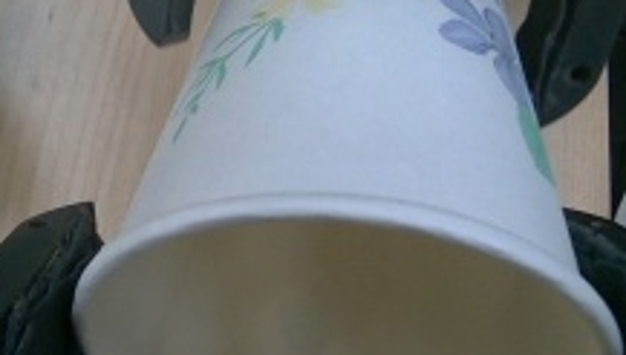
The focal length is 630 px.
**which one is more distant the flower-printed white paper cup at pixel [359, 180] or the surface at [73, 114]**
The surface at [73, 114]

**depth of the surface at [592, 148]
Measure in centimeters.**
24.9 cm

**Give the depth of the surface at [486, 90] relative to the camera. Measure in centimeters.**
7.5 cm

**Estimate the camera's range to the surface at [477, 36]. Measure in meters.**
0.082 m

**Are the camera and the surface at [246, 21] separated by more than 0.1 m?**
Nope

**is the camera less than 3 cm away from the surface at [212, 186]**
Nope

